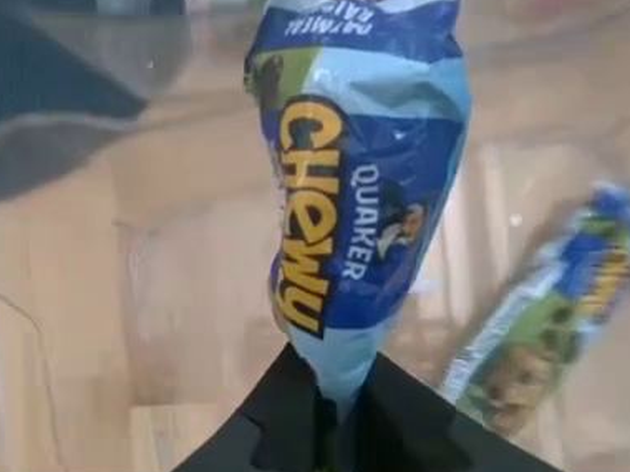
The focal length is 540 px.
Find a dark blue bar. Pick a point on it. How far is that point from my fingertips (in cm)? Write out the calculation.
Where the fingertips would meet: pixel (321, 376), depth ~ 10.9 cm
Dark blue bar: pixel (547, 312), depth ~ 21.0 cm
Forward = object depth - fingertip depth = 21.0 - 10.9 = 10.1 cm
Right of the fingertips ~ 9.9 cm
Down from the fingertips ~ -0.8 cm
Distance = sqrt(forward**2 + right**2 + down**2) = sqrt(10.1**2 + 9.9**2 + (-0.8)**2) = 14.2 cm
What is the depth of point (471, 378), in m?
0.21
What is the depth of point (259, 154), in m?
0.25
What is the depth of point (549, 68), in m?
0.23
